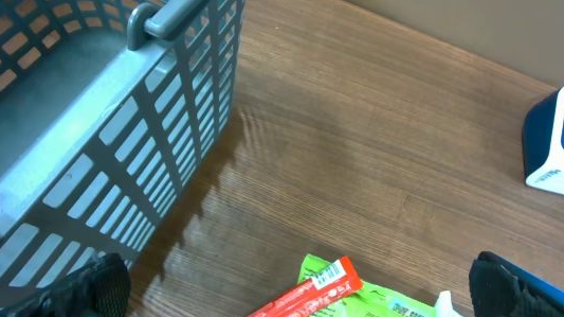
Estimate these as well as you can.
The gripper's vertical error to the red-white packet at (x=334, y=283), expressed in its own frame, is 19 cm down.
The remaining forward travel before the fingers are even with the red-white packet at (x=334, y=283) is 17 cm.
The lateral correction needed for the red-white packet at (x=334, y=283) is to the right.
